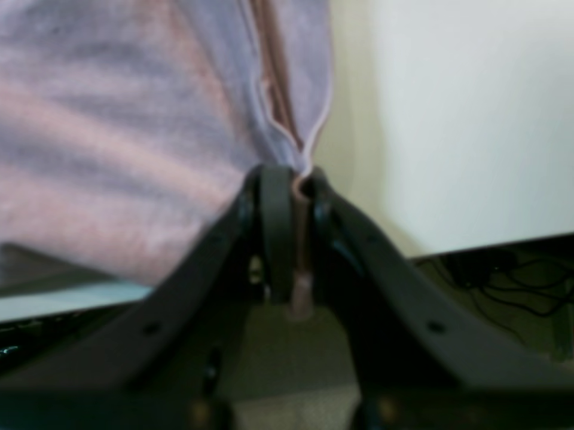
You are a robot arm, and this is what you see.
- How far is pixel (353, 54) from pixel (229, 252), in millimetres? A rough figure will do. Reply in plain English.
- Pixel (353, 54) and pixel (229, 252) sit about 81mm from each other.
- Could you check which is nearer to the camera, pixel (264, 376) or pixel (403, 68)? Reply in plain English.
- The nearer to the camera, of pixel (264, 376) and pixel (403, 68), is pixel (403, 68).
- please estimate depth for pixel (182, 172)
Give it in millimetres. A rough figure will do. Reply in plain English.
- In this image, the depth of pixel (182, 172) is roughly 115mm.
- What distance separates pixel (229, 252) from the camera, in millimetres? A rough figure will do. Reply in plain English.
- Pixel (229, 252) sits 79mm from the camera.
